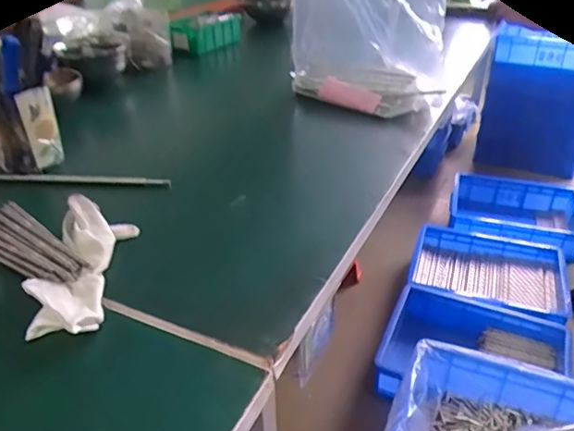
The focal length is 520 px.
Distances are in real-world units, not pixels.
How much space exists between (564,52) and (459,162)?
52.6 centimetres

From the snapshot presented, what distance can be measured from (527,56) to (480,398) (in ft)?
3.960

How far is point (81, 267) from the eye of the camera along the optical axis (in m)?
0.439

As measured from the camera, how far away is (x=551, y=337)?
1244 mm

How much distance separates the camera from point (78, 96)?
2.322ft

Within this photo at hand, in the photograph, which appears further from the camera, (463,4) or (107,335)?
(463,4)

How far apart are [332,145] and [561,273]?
83.3 centimetres

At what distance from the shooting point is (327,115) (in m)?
0.839

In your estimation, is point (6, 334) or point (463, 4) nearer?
point (6, 334)

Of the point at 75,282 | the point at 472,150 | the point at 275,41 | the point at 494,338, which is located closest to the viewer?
the point at 75,282

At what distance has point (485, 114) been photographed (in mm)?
1865

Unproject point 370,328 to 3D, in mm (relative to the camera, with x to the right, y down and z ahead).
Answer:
(217, 295, 1358)

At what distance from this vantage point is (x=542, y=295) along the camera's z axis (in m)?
1.359

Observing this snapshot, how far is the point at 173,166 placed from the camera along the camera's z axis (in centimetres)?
105.2

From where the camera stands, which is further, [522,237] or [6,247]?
[522,237]

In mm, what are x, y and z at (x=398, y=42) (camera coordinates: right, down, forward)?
(157, -243, 732)

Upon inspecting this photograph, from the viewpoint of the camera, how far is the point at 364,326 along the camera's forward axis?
4.418ft

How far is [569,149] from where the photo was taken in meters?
1.739

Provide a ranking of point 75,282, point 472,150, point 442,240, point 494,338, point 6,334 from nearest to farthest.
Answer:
1. point 6,334
2. point 75,282
3. point 494,338
4. point 442,240
5. point 472,150

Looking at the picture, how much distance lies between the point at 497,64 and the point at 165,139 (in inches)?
48.46

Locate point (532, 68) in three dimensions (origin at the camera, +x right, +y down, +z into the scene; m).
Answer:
(0.796, -0.474, 1.693)

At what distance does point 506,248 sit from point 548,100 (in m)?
0.586

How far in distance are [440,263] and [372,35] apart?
0.885m
